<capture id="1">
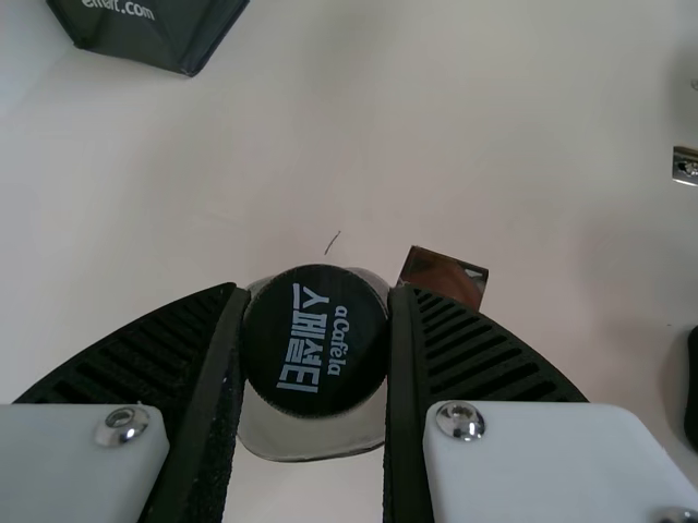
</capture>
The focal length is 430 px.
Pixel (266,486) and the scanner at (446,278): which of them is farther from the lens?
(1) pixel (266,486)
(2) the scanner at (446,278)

(2) the scanner at (446,278)

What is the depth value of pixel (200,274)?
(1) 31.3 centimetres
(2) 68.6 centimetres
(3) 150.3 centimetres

(1) 31.3 centimetres

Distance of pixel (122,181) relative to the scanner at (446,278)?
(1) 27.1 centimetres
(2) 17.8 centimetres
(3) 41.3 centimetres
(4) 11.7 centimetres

(1) 27.1 centimetres

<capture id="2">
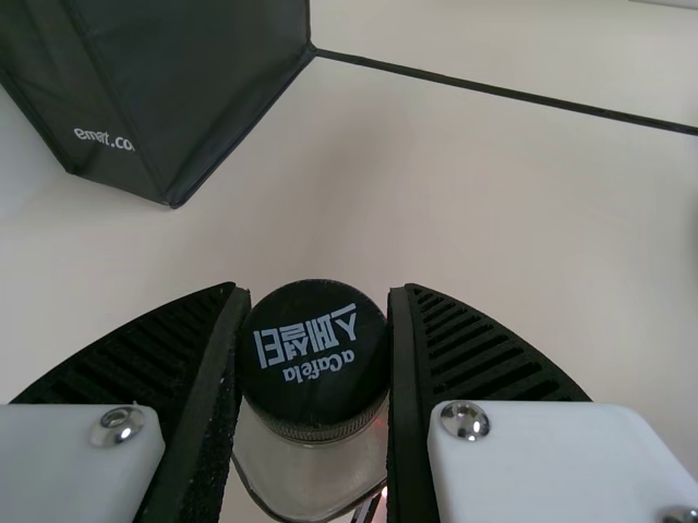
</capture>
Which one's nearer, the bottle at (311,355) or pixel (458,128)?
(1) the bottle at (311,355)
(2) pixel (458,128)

(1) the bottle at (311,355)

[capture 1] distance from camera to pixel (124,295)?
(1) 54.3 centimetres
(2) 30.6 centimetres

(2) 30.6 centimetres

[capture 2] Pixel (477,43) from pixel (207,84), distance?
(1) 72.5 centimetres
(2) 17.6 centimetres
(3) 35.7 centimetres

(3) 35.7 centimetres

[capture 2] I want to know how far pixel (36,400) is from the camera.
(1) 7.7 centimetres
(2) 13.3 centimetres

(1) 7.7 centimetres

